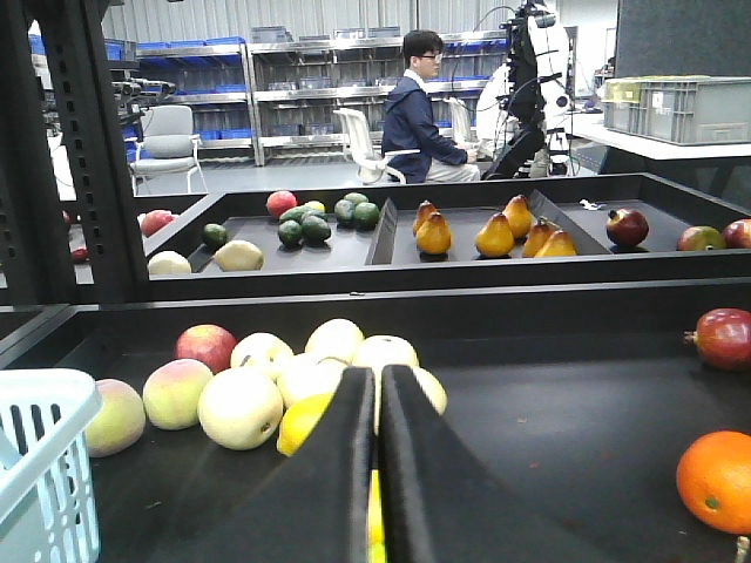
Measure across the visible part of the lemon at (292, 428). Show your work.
True size ~ 6.5 cm
Endpoints: (278, 449), (317, 394)
Size in the image = sqrt((317 - 278)**2 + (449 - 394)**2) = 67 px
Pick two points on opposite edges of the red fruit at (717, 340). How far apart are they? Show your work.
True size ~ 7.1 cm
Endpoints: (717, 309), (717, 367)
Size in the image = 367 - 309 = 58 px
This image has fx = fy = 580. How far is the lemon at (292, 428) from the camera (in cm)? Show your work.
Depth = focal length * true size / size in the image = 580 * 6.5 / 67 = 56.3 cm
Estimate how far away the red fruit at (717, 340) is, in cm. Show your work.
Depth = focal length * true size / size in the image = 580 * 7.1 / 58 = 71.0 cm
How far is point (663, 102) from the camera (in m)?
2.140
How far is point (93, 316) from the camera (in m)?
0.834
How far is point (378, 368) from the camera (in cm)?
64.1
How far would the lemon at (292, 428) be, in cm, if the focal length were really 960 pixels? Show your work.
Depth = focal length * true size / size in the image = 960 * 6.5 / 67 = 93.1 cm
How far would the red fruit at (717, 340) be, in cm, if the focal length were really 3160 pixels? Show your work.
Depth = focal length * true size / size in the image = 3160 * 7.1 / 58 = 386.8 cm
